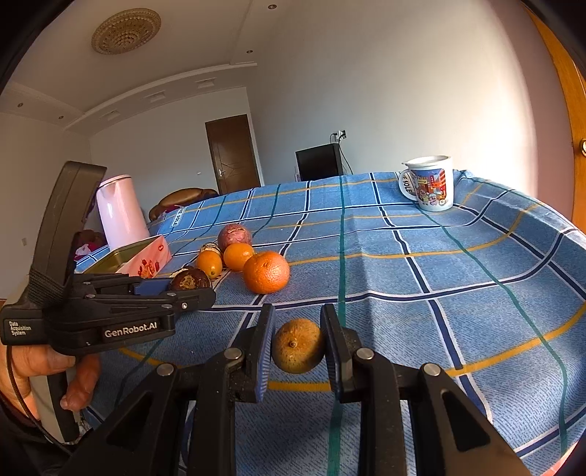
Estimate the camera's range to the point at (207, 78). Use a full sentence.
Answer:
The z-distance from the camera to the point at (207, 78) is 286.0 centimetres.
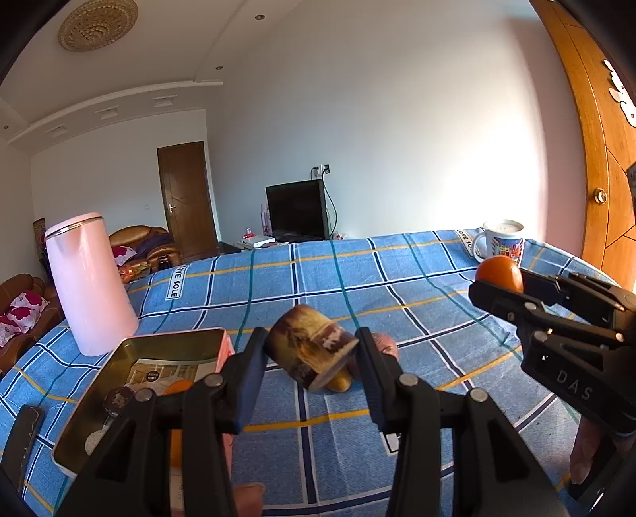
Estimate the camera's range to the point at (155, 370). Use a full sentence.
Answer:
The z-distance from the camera to the point at (155, 370) is 23.5 centimetres.
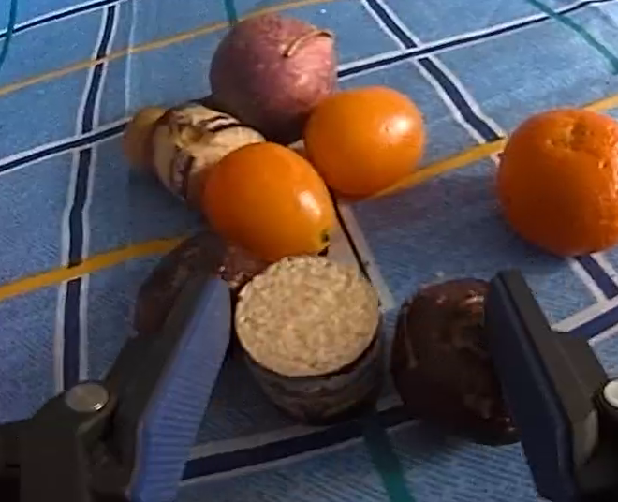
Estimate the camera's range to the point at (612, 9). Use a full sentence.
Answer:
The z-distance from the camera to the point at (612, 9) is 24.5 centimetres.
